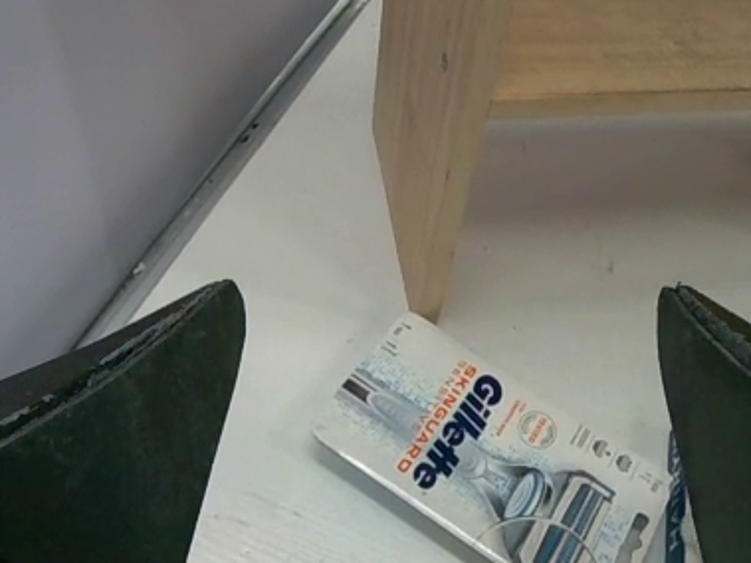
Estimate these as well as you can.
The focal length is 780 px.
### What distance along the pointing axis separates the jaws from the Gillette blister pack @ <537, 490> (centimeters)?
7.7

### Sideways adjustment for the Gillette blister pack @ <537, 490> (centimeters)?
right 3.8

